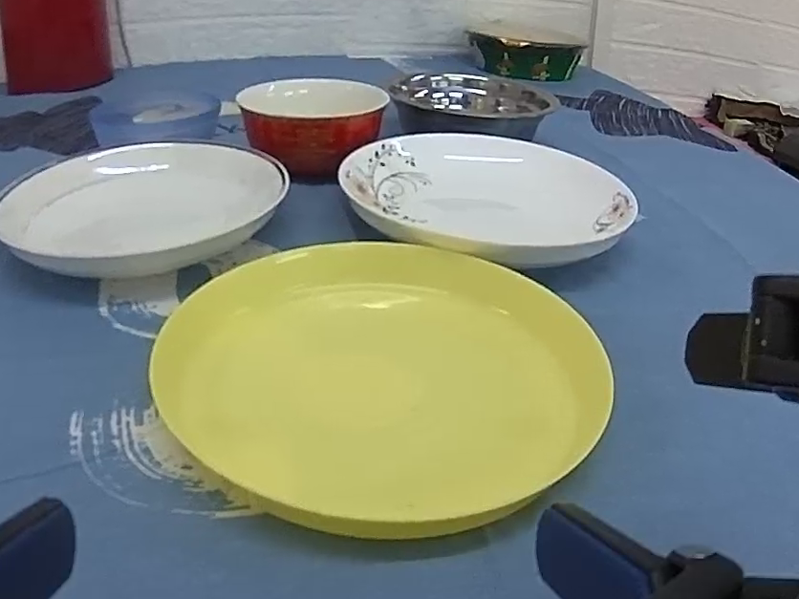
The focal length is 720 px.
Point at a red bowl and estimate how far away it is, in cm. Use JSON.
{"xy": [309, 123], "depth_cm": 43.8}
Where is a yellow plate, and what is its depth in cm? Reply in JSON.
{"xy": [377, 391], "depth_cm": 28.6}
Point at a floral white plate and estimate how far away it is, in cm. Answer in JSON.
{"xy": [506, 201], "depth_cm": 44.8}
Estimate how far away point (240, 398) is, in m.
0.279
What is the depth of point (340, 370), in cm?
29.8
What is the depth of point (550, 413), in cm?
26.9
